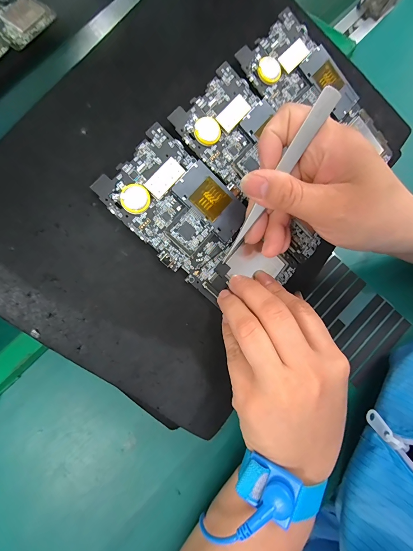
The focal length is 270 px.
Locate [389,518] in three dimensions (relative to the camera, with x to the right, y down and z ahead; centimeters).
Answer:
(11.6, 15.4, 17.4)

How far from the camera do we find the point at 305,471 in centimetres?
16.7

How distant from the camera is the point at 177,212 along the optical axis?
20.3 centimetres

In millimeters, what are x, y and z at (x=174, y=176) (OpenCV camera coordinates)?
(-23, -71, 198)

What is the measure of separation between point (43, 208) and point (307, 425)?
218mm

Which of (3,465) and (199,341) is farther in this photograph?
(3,465)

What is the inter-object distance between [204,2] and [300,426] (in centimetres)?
31.1

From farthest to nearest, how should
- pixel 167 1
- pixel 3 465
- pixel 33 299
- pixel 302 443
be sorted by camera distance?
pixel 3 465
pixel 167 1
pixel 33 299
pixel 302 443

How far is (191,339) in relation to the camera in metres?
0.213

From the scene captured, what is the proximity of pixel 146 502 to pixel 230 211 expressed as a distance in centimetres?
26.9

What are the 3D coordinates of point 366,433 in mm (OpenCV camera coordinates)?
(121, 120, 207)

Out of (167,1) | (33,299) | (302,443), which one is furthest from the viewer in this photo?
(167,1)

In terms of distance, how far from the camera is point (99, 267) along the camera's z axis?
0.192m

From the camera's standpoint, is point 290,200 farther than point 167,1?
No

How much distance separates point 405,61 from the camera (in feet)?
1.309

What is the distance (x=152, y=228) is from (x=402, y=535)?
0.821 feet

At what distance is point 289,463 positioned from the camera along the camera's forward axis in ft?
0.542

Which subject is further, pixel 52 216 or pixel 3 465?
pixel 3 465

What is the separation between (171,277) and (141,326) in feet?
0.138

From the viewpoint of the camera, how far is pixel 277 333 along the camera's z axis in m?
0.163

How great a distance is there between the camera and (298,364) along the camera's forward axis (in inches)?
6.24

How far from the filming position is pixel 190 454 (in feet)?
0.873

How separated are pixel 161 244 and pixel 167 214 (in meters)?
0.023
